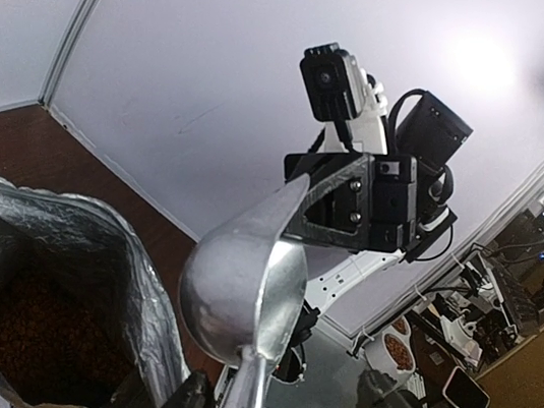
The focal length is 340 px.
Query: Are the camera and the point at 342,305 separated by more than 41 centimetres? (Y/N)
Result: Y
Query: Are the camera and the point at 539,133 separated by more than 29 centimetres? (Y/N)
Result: Y
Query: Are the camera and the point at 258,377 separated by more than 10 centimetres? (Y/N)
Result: N
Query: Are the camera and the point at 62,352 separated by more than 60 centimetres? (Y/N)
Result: N
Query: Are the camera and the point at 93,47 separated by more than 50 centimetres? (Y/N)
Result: Y
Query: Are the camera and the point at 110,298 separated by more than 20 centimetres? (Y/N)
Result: Y
